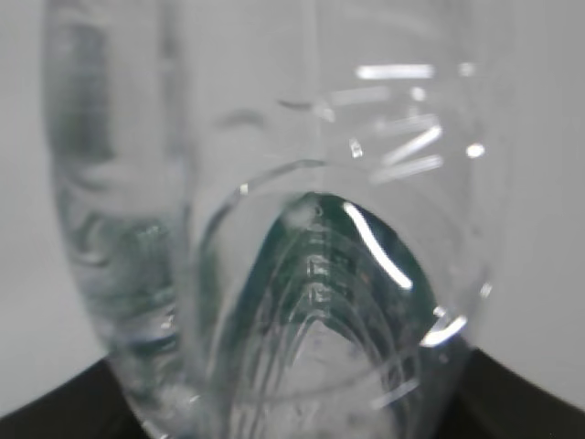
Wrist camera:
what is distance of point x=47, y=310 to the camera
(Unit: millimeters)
~246 mm.
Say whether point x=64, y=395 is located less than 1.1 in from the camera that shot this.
No.
